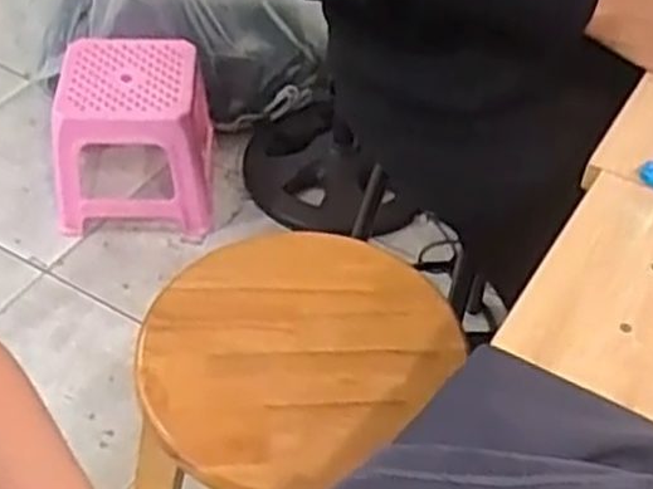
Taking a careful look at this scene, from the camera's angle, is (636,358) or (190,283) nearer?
(636,358)

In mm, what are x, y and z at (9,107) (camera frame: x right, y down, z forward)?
(-630, -272, 1894)

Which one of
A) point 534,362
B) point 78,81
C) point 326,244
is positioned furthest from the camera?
point 78,81

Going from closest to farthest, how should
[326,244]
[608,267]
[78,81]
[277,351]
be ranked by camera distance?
[608,267], [277,351], [326,244], [78,81]

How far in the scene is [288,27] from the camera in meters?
1.765

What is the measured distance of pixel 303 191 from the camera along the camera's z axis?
1.714m

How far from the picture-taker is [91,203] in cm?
164.7

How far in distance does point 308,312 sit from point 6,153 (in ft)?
3.822

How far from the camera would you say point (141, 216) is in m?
1.657

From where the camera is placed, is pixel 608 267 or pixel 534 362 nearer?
pixel 534 362

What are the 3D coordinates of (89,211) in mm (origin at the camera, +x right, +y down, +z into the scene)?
(-413, -57, 1656)

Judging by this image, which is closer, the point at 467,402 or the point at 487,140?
the point at 467,402

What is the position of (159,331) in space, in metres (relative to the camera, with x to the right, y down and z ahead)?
(-0.143, 0.074, 0.810)

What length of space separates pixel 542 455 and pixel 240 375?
0.325m

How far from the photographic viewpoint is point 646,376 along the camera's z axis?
23.85 inches

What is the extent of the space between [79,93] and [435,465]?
1.186m

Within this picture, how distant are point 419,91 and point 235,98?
0.885m

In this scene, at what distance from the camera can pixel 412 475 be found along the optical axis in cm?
52.2

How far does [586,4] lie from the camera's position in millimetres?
831

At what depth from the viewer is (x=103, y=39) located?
5.317ft

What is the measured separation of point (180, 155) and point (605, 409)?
3.464ft

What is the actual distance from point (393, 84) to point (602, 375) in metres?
0.465

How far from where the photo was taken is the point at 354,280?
0.867 metres
